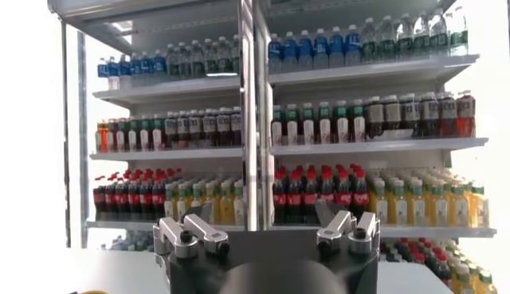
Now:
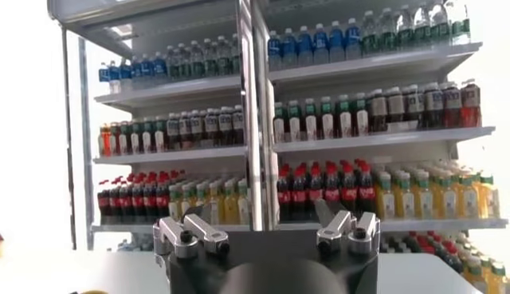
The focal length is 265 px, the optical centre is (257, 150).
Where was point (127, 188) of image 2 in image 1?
[123, 185]
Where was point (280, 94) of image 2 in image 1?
[279, 97]
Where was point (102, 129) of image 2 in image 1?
[99, 125]
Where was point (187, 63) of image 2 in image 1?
[187, 62]
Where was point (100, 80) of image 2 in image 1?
[99, 75]
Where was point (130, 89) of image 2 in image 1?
[129, 85]
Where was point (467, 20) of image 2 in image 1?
[465, 31]
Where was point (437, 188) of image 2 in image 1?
[430, 196]
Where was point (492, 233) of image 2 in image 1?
[481, 242]
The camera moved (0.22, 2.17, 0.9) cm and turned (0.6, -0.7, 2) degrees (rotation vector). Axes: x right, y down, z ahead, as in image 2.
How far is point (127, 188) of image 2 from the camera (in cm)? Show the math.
In image 1: (123, 185)
Lens distortion: small
Corrected for the turn = (123, 185) rotated by (-0.6, 0.7, -2) degrees = (128, 192)
Disparity in y = 192 - 188 = 4 px, too small to triangulate
Estimated depth ~ 138.6 cm
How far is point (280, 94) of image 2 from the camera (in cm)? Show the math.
In image 1: (279, 97)
Lens distortion: small
Corrected for the turn = (279, 97) rotated by (-0.6, 0.7, -2) degrees = (280, 99)
Disparity in y = 99 - 94 = 5 px, too small to triangulate
Estimated depth ~ 149.2 cm
